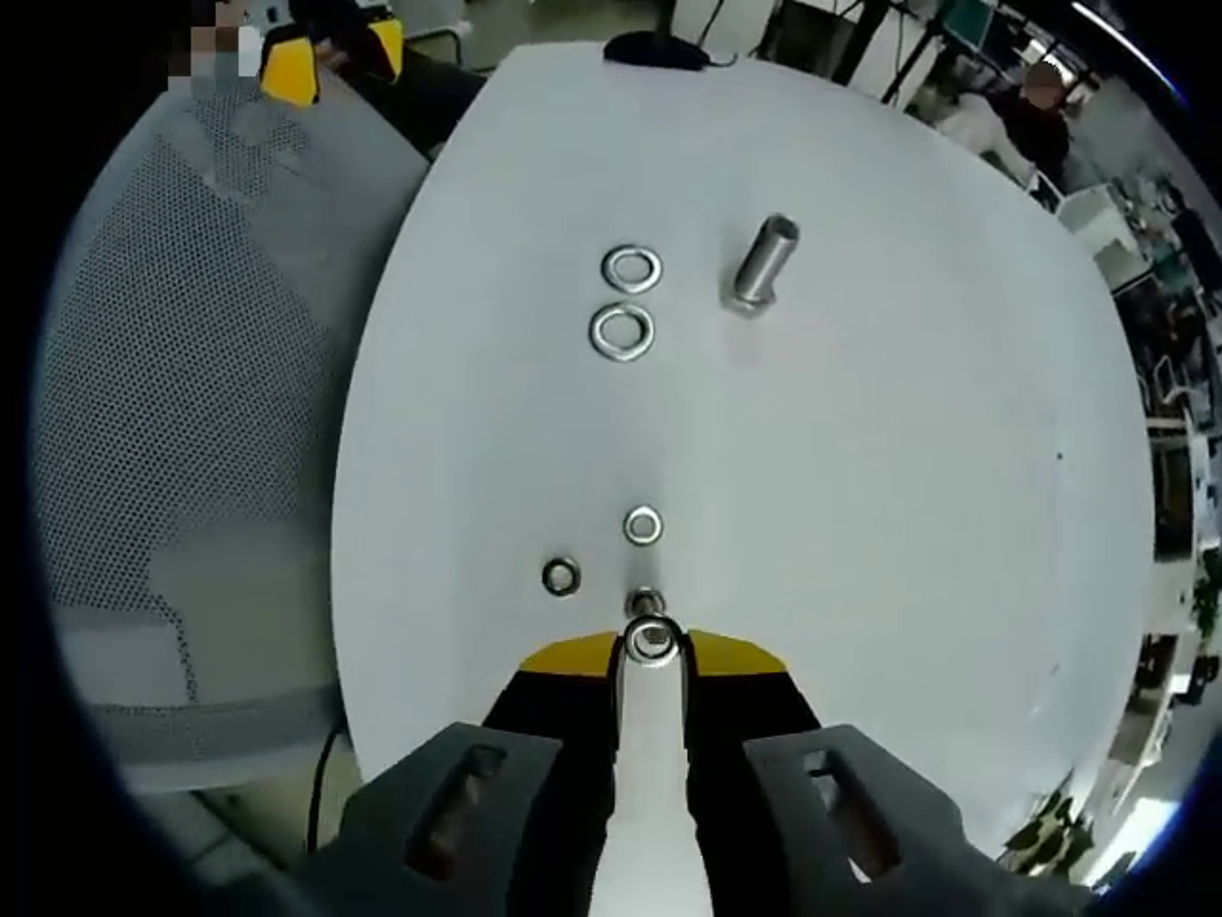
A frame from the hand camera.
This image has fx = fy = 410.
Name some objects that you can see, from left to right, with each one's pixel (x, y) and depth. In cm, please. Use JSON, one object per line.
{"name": "silver metal washer", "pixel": [560, 577], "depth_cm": 19.2}
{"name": "silver metal washer", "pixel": [602, 344], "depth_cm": 21.4}
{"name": "silver metal washer", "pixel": [610, 262], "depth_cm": 22.5}
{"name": "silver metal washer", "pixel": [646, 516], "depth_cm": 20.1}
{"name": "silver metal bolt", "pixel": [753, 293], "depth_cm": 20.9}

